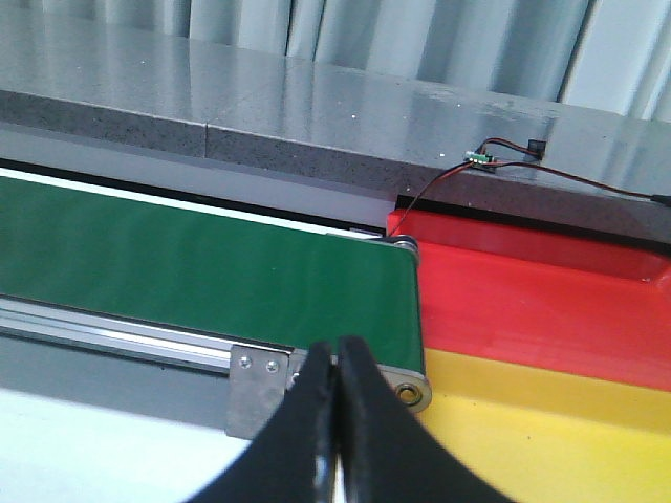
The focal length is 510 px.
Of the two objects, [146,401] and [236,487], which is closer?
[236,487]

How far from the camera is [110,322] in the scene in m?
0.293

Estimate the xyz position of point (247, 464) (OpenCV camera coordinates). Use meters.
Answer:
(-0.011, 0.030, 0.069)

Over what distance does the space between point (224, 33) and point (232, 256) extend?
897mm

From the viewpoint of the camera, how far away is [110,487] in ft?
0.911

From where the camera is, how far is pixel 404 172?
556mm

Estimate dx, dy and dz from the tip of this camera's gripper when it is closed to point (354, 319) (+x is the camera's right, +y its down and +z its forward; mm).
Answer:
(11, 19, 210)

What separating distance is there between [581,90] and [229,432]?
103.7cm

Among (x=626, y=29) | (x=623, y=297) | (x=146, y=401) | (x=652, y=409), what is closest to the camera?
(x=146, y=401)

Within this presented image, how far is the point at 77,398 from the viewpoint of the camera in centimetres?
32.7

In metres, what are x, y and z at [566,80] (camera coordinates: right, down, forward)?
(0.485, -0.329, 1.077)

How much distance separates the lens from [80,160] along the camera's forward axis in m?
0.607

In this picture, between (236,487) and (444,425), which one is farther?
(444,425)

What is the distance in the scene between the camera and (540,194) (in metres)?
0.547

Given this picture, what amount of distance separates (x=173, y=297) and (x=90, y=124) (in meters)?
0.348

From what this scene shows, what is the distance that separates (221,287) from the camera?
13.18 inches

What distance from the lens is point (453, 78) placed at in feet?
3.696

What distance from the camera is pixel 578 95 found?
3.528 ft

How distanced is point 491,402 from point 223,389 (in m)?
0.190

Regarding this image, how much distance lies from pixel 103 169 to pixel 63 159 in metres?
0.048

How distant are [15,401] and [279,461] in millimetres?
318

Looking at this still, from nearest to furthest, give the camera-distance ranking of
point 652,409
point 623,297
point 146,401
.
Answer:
point 146,401 → point 652,409 → point 623,297

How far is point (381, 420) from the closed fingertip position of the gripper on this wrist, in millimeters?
38

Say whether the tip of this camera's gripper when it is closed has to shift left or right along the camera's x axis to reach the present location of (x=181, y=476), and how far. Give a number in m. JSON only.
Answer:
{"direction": "left", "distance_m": 0.086}

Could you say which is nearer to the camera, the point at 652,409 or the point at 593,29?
the point at 652,409

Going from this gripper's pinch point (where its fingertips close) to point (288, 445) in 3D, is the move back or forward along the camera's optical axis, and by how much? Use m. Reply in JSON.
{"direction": "back", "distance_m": 0.044}

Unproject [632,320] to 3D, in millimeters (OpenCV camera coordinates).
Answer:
(292, 79, 506)
